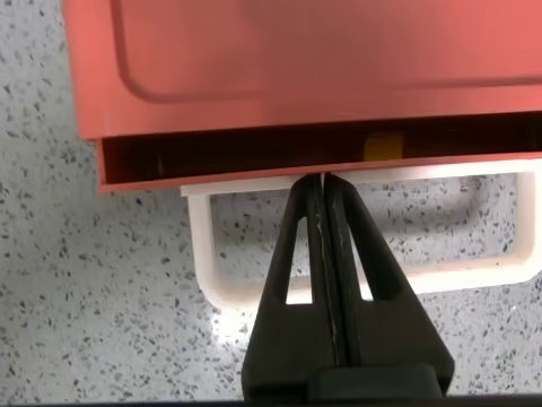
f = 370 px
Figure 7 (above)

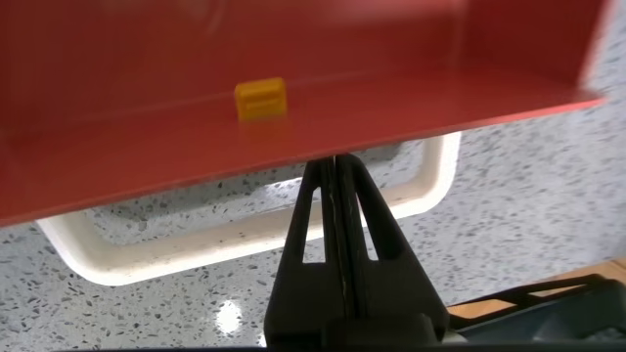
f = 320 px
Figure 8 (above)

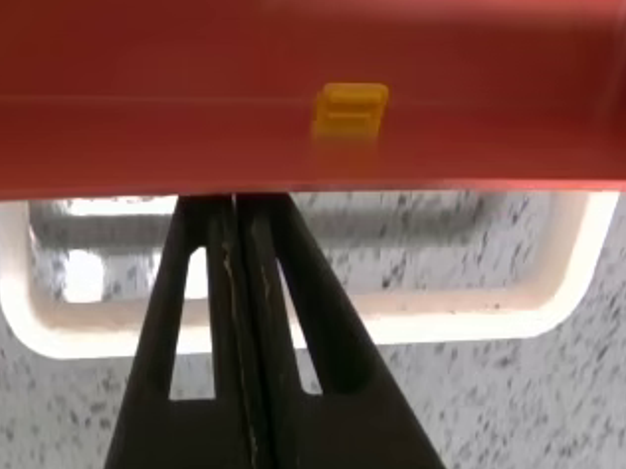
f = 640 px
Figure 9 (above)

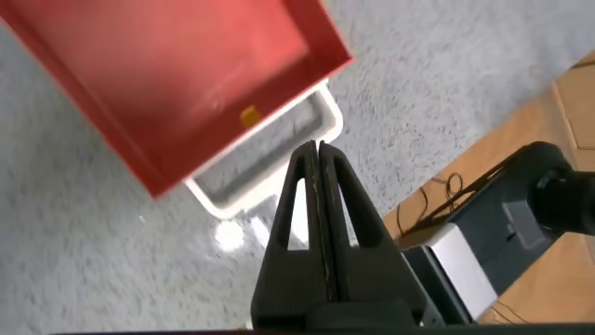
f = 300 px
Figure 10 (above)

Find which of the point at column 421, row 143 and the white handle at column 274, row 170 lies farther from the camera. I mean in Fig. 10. That would be the point at column 421, row 143.
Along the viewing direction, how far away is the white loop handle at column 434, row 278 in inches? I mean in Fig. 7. Maybe 5.9 inches.
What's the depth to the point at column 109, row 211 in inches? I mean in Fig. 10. Somewhere near 10.1 inches.
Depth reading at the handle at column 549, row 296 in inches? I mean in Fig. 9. I'd estimate 8.6 inches.
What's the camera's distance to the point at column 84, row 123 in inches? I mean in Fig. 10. The point at column 84, row 123 sits about 9.7 inches away.
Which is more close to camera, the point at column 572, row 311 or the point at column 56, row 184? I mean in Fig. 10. The point at column 56, row 184, I think.
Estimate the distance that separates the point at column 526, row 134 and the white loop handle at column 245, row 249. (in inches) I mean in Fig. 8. 6.5 inches or so.
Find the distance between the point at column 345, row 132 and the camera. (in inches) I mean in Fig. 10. 12.6 inches.
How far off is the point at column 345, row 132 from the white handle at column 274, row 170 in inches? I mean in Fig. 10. Looks like 3.4 inches.
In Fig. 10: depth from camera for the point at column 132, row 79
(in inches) I'd say 10.0 inches.
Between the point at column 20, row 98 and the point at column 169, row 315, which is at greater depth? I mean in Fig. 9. The point at column 20, row 98, I'd say.
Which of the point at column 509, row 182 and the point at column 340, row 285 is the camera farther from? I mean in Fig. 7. That's the point at column 509, row 182.
